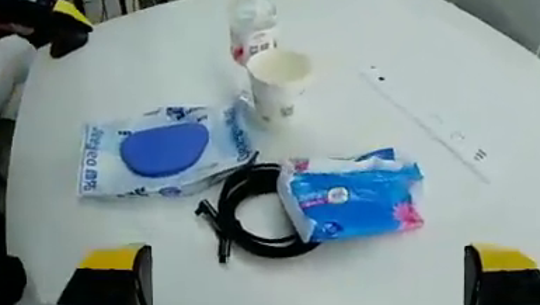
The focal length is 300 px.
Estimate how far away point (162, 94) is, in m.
0.409
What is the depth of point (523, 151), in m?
0.390
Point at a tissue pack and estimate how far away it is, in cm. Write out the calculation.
Location: (334, 198)
Opposite edges: (347, 160), (355, 234)
Apparent span = √((355 − 347)² + (234 − 160)²) = 74 px
True span ≈ 6.8 cm
Distance from the camera = focal length × true span ÷ apparent span = 300 × 6.8 ÷ 74 = 27.6 cm
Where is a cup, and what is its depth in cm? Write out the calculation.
Location: (278, 72)
Opposite edges: (275, 47), (288, 116)
Apparent span = √((288 − 275)² + (116 − 47)²) = 70 px
True span ≈ 8.7 cm
Distance from the camera = focal length × true span ÷ apparent span = 300 × 8.7 ÷ 70 = 37.3 cm
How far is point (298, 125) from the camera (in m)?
0.388
